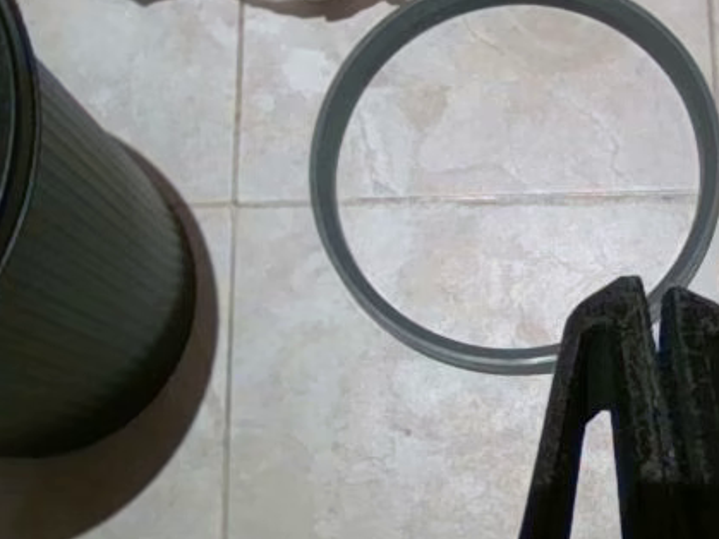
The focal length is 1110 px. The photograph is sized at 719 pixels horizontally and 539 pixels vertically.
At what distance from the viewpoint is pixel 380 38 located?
732mm

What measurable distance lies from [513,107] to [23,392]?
0.332 m

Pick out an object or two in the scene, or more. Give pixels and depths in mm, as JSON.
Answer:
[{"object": "bin", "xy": [103, 260], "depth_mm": 586}]

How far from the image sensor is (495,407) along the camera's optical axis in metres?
0.663

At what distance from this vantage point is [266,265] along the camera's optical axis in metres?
0.716

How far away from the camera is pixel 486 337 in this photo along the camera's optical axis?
2.213ft

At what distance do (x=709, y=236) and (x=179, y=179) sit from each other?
0.336 meters

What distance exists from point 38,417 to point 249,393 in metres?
0.130

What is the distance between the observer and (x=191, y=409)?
70.4cm

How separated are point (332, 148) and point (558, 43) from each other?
158mm

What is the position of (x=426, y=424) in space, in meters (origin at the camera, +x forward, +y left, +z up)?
(0.671, -0.041, -0.094)

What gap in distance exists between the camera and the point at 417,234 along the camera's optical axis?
699 mm

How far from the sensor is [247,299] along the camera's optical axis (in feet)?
2.339

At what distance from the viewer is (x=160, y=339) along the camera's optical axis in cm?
67.5

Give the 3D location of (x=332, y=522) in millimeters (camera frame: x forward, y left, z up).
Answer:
(669, 15, -152)
